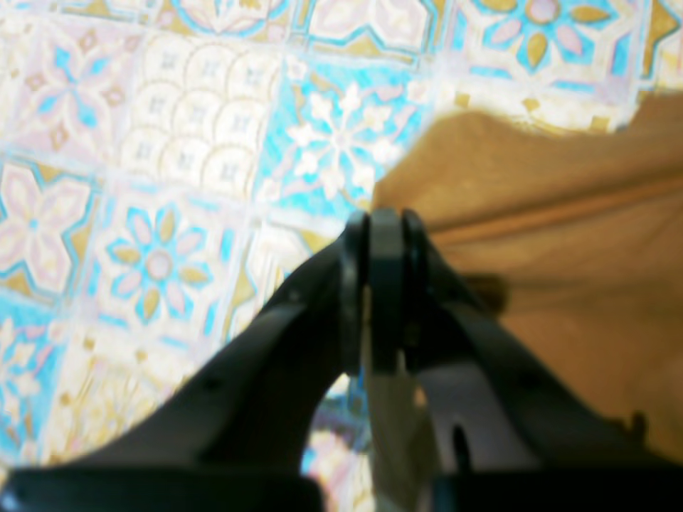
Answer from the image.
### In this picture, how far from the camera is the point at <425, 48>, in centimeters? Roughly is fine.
That's 20 cm.

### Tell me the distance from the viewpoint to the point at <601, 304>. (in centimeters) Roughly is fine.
The point at <601, 304> sits about 15 cm away.

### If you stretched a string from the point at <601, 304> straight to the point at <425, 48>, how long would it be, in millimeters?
Around 152 mm, point to point.

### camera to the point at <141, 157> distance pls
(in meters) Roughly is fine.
The camera is 0.24 m from the point at <141, 157>.

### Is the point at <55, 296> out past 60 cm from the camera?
Nope

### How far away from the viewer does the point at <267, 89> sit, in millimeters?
Depth: 223 mm.

